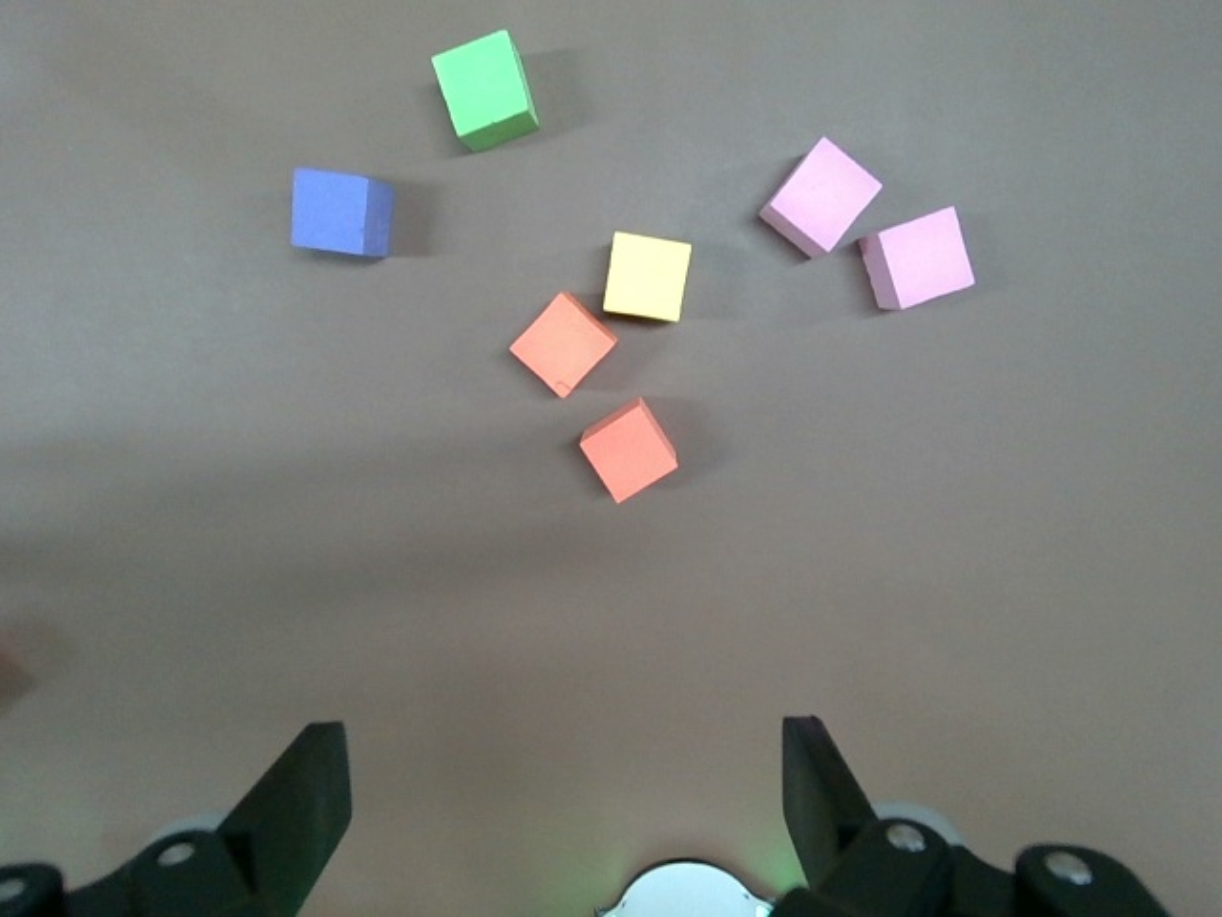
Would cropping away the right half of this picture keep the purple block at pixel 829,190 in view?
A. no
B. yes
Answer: A. no
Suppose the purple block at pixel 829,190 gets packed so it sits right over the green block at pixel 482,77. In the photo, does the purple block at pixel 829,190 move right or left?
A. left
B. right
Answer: A. left
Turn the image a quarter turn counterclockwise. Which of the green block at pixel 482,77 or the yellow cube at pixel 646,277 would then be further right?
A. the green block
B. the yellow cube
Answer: B. the yellow cube
